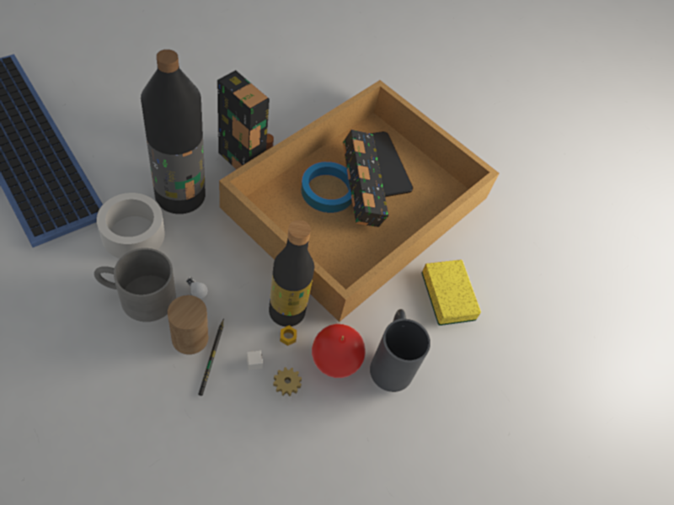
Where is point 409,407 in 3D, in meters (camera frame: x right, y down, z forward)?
(0.110, 0.238, 1.041)

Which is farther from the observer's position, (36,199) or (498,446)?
(36,199)

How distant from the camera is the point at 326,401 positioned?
1029mm

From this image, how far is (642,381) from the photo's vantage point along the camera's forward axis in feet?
3.676

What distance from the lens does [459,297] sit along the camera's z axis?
44.38 inches

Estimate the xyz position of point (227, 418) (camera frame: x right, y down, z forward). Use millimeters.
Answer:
(-160, 243, 994)

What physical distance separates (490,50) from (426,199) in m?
0.479

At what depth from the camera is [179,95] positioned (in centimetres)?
97.6

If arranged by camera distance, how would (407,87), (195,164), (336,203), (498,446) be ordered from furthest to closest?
(407,87)
(336,203)
(195,164)
(498,446)

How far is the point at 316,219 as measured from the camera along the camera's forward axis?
1.209 m

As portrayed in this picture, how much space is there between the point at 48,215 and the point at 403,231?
1.981 feet

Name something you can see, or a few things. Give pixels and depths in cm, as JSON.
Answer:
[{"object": "pen", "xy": [211, 358], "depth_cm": 103.4}, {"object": "mug", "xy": [405, 347], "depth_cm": 106.0}, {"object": "bottle", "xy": [174, 136], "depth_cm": 101.8}]

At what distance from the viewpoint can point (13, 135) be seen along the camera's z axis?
120.3 cm

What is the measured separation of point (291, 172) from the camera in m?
1.260

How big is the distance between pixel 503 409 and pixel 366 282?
290 mm

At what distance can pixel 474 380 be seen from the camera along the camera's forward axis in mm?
1081

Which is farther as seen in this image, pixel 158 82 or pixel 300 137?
pixel 300 137

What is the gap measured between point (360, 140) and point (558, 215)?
404mm
